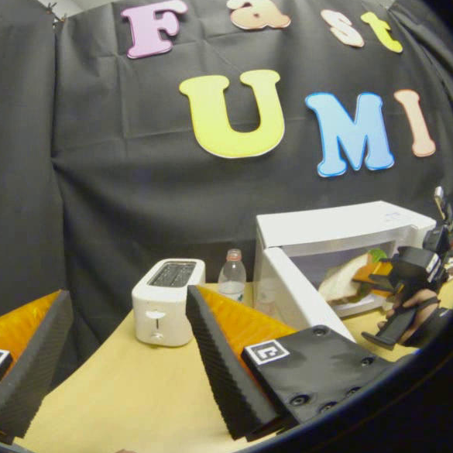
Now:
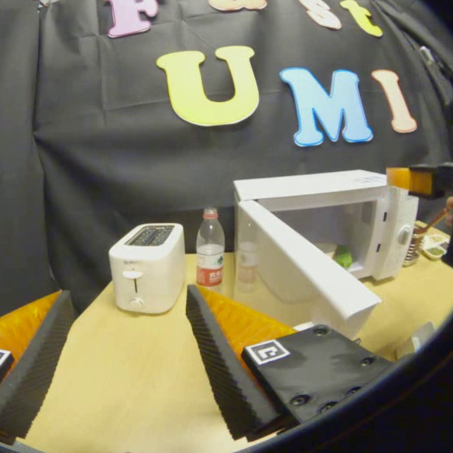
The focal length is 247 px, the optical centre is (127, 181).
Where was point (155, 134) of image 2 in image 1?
[177, 164]
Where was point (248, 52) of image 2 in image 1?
[274, 76]
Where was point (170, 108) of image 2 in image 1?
[194, 139]
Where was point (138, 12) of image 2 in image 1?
[159, 30]
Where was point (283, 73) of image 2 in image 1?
[308, 99]
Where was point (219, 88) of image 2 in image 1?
[244, 117]
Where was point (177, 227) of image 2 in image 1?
[199, 263]
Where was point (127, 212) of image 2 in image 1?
[148, 243]
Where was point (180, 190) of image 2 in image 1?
[202, 223]
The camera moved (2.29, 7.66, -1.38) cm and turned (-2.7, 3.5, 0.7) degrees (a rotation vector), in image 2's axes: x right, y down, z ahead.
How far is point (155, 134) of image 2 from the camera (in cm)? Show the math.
In image 1: (177, 164)
Lens distortion: too large to triangulate
Depth ≈ 79.2 cm
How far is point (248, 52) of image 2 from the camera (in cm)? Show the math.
In image 1: (274, 76)
Lens distortion: too large to triangulate
Depth ≈ 69.6 cm
